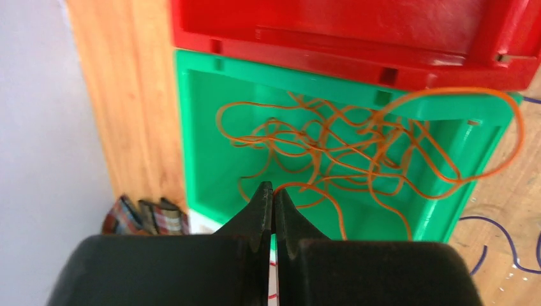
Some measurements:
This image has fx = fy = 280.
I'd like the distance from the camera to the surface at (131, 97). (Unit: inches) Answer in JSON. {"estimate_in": 13.1}
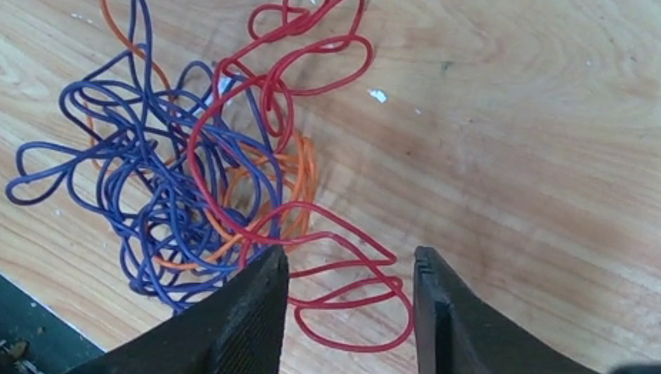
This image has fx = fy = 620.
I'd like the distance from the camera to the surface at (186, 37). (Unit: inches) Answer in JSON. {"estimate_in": 9.9}
